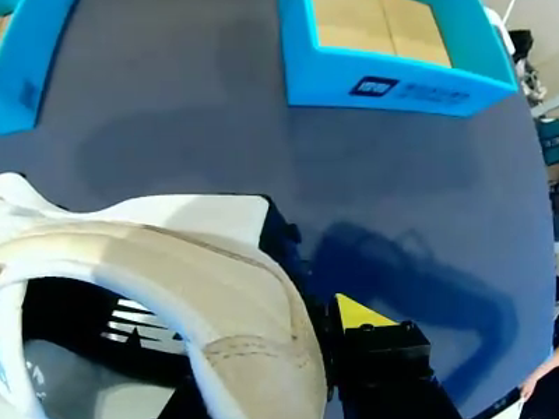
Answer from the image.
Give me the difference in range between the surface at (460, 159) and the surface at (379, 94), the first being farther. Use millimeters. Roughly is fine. Around 81 mm
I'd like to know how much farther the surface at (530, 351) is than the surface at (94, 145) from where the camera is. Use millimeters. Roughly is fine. Around 112 mm
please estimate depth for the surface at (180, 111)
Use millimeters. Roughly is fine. Around 379 mm
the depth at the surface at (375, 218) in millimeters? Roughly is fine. Around 415 mm
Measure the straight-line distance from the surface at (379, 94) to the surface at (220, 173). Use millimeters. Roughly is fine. Around 249 mm
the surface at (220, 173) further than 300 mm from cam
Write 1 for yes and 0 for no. 1
